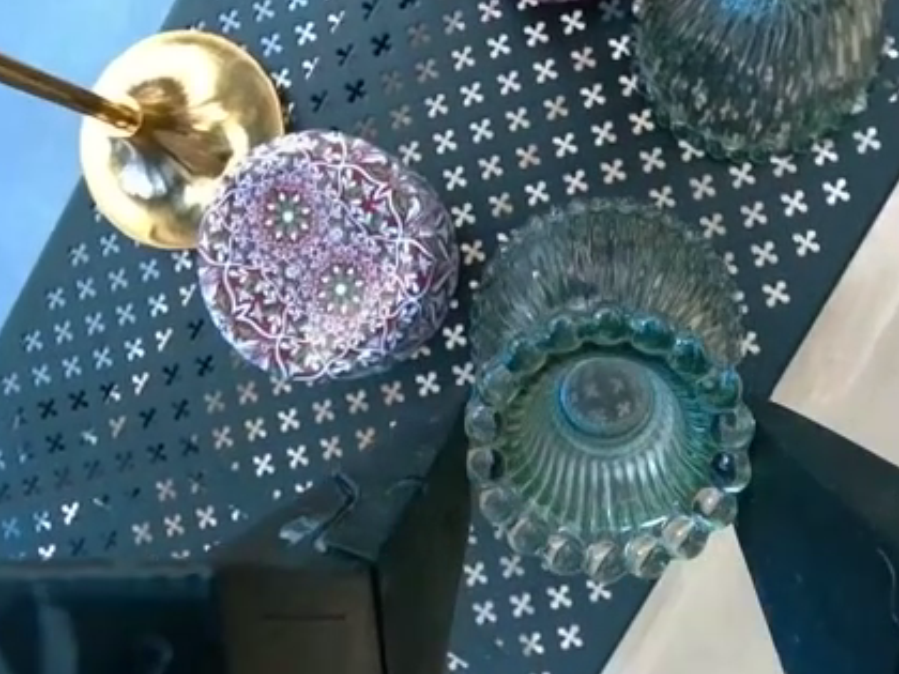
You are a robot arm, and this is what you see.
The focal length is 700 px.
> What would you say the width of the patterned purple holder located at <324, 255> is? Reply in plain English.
Just about 6.1 centimeters.
